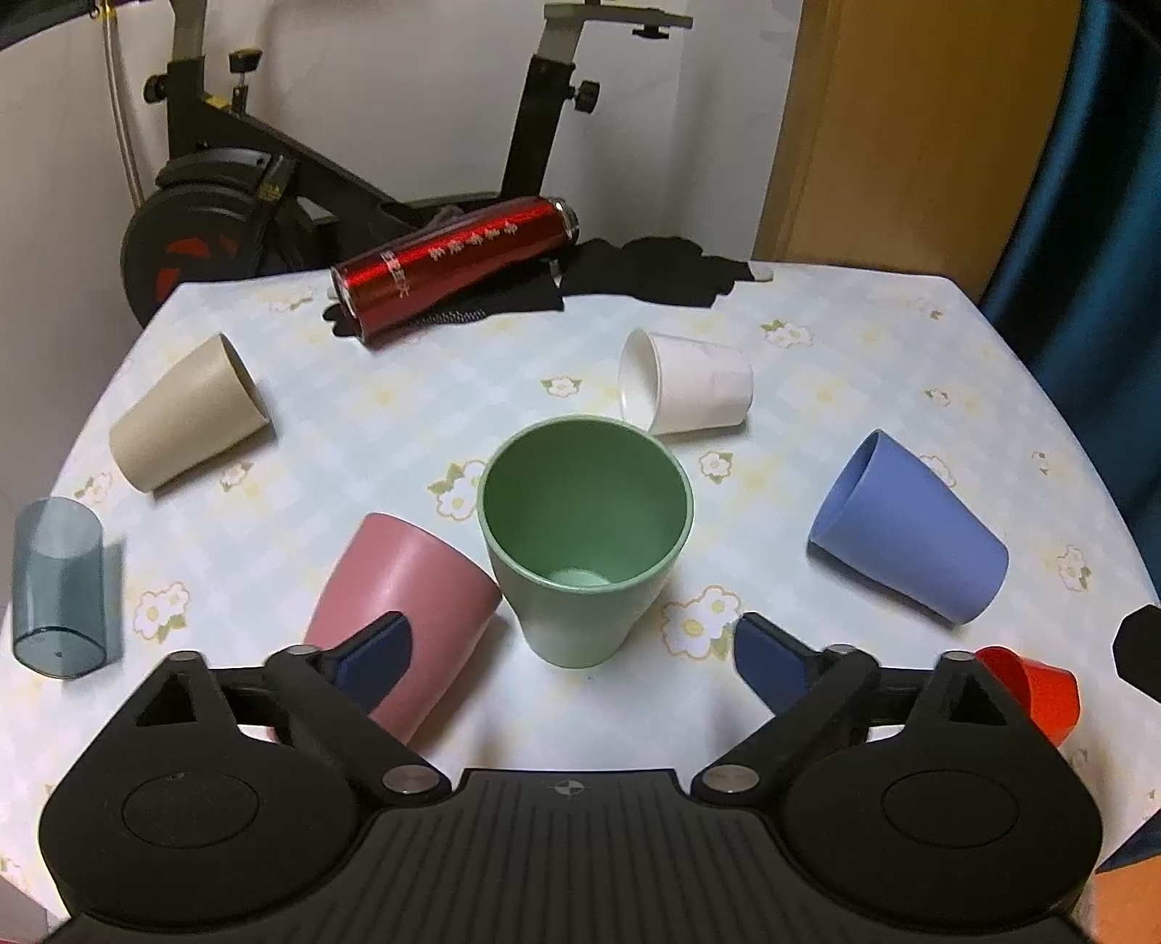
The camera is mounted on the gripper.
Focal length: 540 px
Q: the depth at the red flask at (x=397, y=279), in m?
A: 0.346 m
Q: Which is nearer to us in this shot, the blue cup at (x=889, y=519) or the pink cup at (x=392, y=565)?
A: the pink cup
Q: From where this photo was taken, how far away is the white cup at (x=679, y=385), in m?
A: 0.287 m
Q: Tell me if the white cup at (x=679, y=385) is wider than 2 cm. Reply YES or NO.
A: YES
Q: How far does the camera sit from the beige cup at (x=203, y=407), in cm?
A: 26.9 cm
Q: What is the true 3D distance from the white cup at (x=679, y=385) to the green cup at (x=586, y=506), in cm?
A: 10.5 cm
